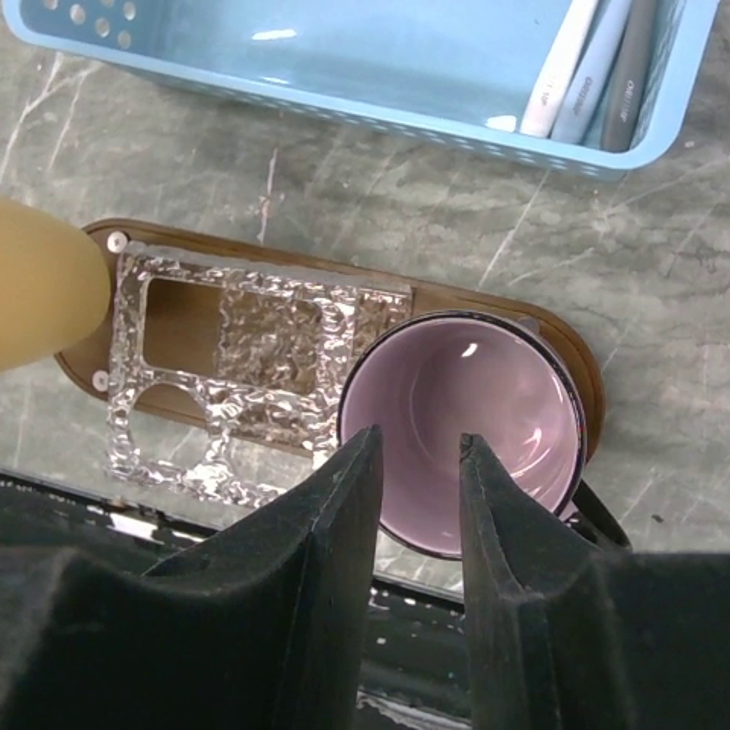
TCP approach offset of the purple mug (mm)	113
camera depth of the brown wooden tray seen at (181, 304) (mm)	258
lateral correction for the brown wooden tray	left
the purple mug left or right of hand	right
